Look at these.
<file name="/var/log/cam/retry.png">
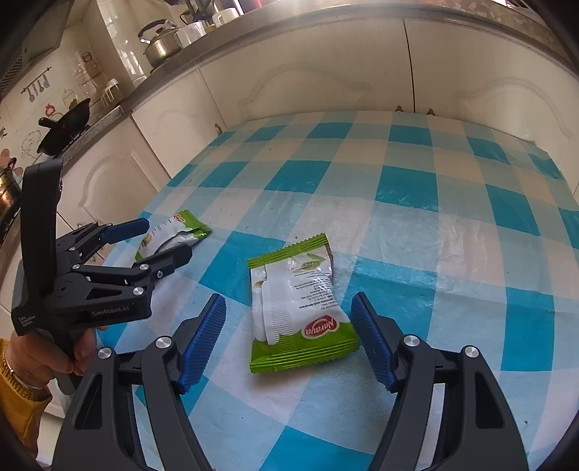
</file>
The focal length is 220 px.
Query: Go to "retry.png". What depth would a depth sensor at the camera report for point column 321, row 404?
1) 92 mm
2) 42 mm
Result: 1
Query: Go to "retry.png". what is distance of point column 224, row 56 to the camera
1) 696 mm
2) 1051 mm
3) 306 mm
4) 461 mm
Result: 3
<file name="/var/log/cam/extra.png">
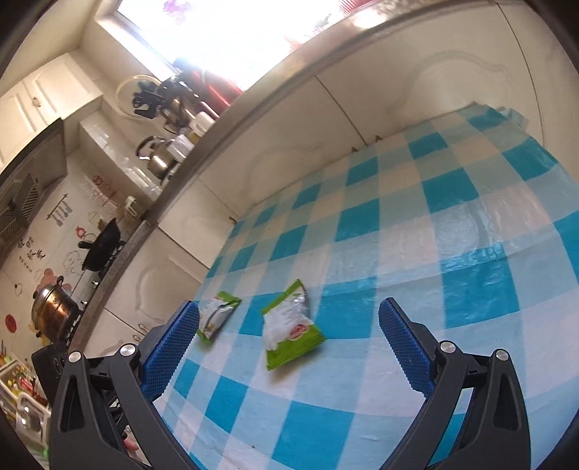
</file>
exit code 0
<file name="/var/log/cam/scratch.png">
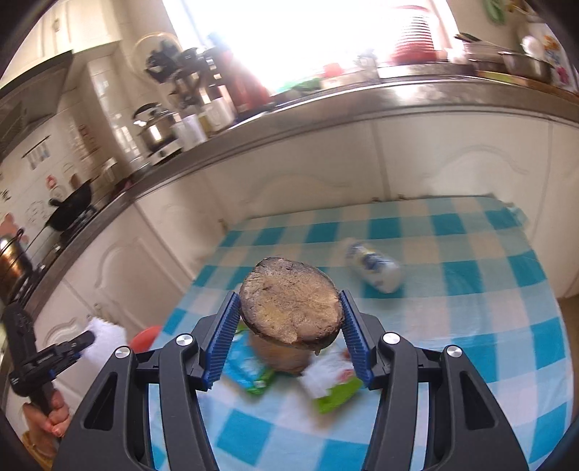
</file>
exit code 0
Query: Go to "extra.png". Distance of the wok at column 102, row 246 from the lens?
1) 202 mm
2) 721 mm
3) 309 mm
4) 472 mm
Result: 2
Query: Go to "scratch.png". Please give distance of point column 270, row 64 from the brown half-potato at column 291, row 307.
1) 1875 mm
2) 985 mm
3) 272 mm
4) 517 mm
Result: 2
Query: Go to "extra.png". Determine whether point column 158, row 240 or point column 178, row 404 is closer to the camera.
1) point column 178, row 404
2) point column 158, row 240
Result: 1
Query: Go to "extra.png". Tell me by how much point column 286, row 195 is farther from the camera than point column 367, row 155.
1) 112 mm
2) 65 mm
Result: 1
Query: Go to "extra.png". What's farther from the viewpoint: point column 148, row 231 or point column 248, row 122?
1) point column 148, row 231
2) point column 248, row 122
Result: 1
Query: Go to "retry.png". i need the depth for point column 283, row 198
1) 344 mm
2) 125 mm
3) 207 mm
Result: 3
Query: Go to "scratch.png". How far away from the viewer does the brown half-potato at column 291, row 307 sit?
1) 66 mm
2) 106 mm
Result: 2
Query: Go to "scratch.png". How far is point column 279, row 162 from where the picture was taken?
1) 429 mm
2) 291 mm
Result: 1
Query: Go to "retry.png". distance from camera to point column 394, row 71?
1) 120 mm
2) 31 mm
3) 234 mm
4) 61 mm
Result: 3
